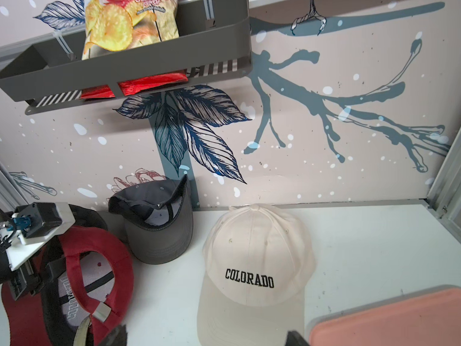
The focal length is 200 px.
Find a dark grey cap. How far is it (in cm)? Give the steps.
Location: (154, 204)
Edge pixels: (146, 182), (161, 263)
Span in the image = sqrt((161 - 146)^2 + (263 - 182)^2) = 82 px
Actual span ≈ 20.8 cm
Depth = focal length * actual span / span in the image = 200 * 20.8 / 82 = 50.7 cm
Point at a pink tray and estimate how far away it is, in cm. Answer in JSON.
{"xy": [440, 326], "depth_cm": 27.9}
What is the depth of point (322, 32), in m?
0.371
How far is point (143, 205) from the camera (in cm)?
55.7
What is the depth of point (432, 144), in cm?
44.2
